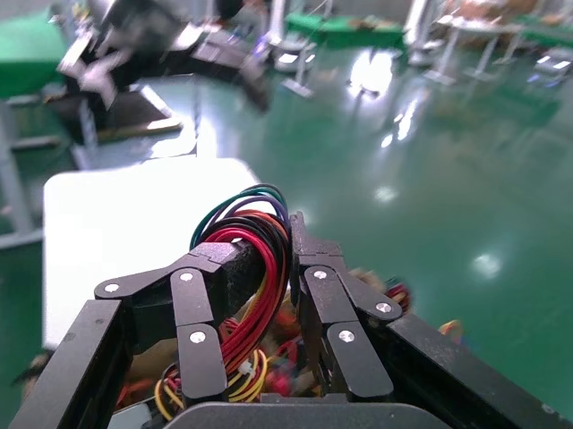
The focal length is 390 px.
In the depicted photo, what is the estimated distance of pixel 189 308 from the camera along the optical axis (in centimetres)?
9.7

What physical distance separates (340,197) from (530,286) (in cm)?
95.4

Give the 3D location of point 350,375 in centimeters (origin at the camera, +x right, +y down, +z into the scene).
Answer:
(1.3, 3.2, 7.9)

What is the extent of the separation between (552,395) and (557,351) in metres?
0.211

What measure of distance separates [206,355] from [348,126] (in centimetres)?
297.8

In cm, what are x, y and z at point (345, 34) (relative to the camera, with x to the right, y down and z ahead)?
(44.9, -140.0, 308.1)

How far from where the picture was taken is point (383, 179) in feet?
7.824

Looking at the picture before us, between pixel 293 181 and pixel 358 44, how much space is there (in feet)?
5.271

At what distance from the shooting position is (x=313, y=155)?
250.0 centimetres

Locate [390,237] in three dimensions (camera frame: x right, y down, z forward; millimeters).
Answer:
(500, 112, 1936)

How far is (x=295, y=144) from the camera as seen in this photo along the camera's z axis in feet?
8.560

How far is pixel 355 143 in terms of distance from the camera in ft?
8.964

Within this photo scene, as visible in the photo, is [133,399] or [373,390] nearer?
[373,390]

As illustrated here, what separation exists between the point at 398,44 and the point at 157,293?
3669mm

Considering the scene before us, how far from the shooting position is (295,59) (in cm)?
349.7

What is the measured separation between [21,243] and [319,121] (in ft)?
6.953

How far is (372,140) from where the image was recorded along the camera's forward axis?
2.797 metres

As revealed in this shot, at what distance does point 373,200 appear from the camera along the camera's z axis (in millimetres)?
2180

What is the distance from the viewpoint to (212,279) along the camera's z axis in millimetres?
117
